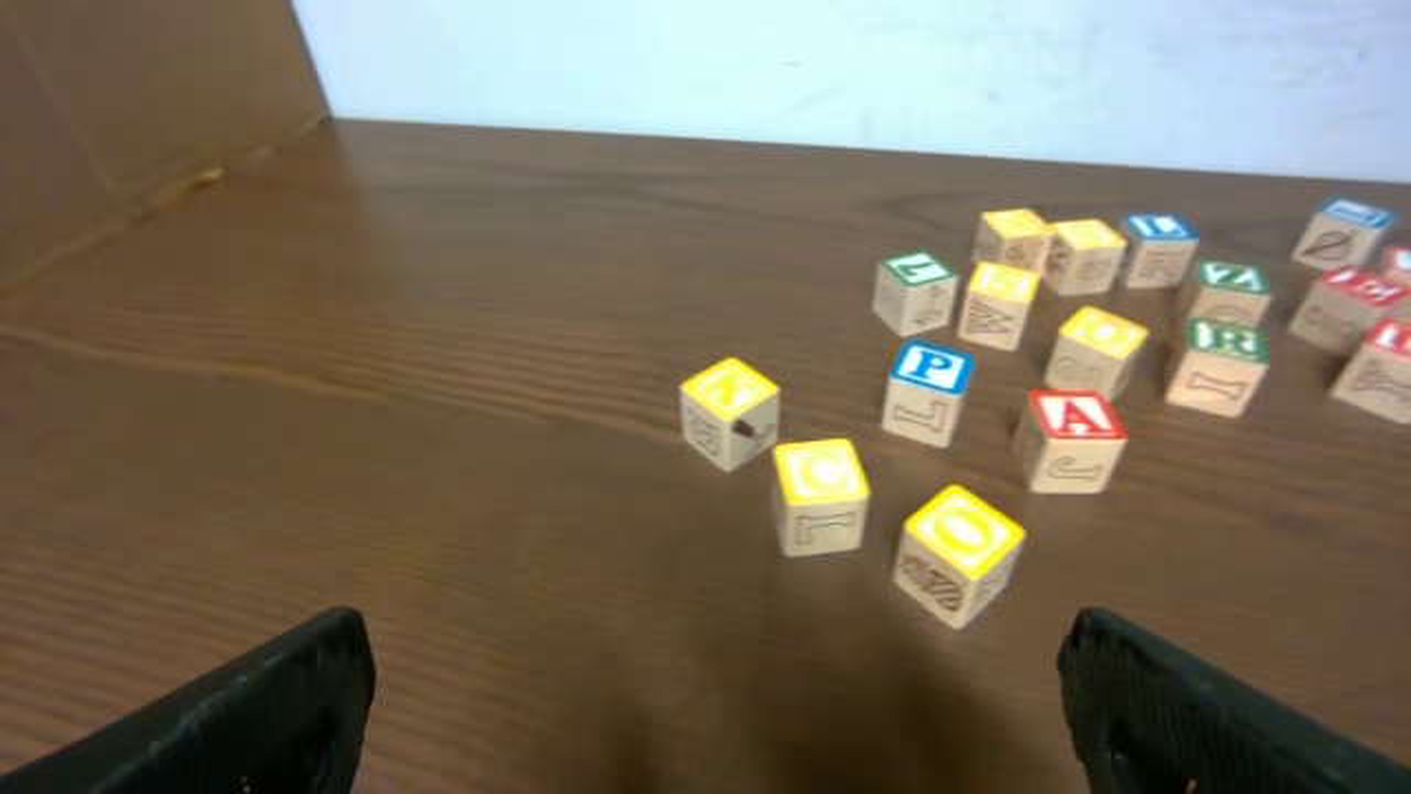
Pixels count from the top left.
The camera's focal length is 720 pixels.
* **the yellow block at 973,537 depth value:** 23.5 centimeters.
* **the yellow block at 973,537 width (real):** 2.9 centimeters.
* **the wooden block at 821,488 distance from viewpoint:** 25.3 centimeters.
